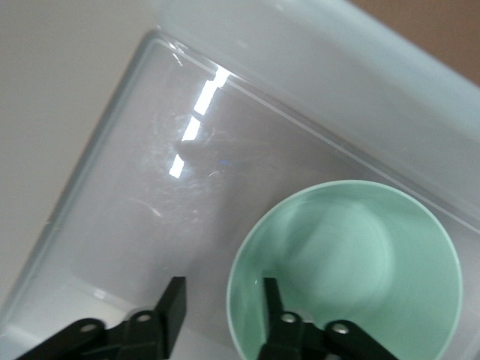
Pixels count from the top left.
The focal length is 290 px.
> How far back from the lens is the pale green bowl located at (352,262)? Roughly is fine.
About 19 cm from the camera.
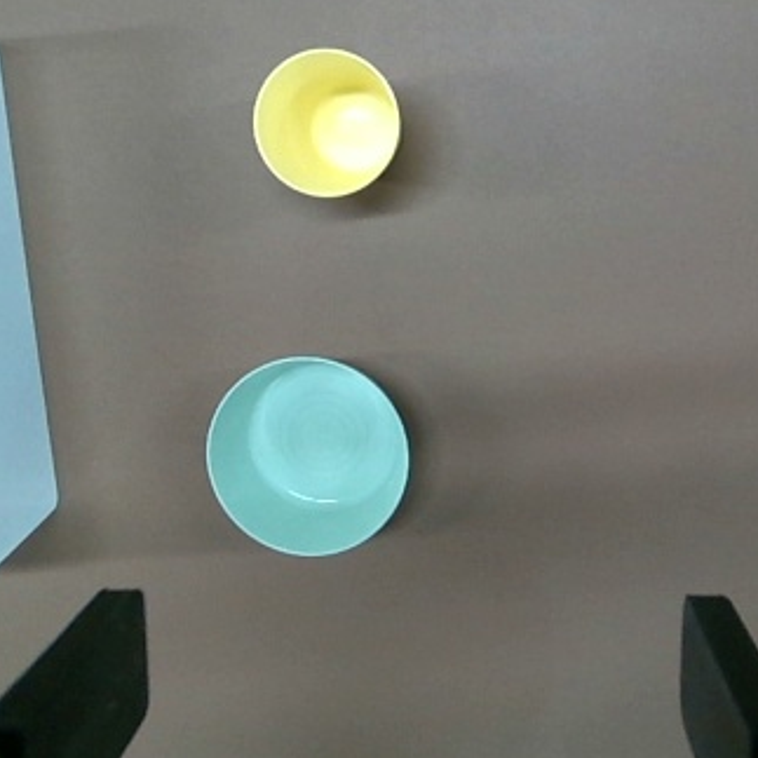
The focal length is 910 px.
> How far back from the lens is the yellow cup? Roughly is fine.
About 55 cm from the camera.
